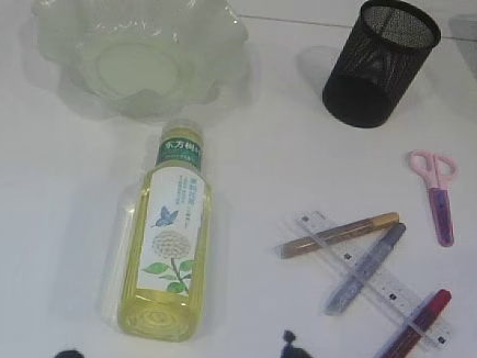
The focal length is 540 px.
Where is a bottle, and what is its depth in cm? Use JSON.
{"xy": [165, 273], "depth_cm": 37.9}
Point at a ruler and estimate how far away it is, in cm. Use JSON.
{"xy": [396, 301], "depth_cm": 46.2}
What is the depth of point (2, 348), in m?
0.39
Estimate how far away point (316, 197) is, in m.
0.53
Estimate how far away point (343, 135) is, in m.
0.58
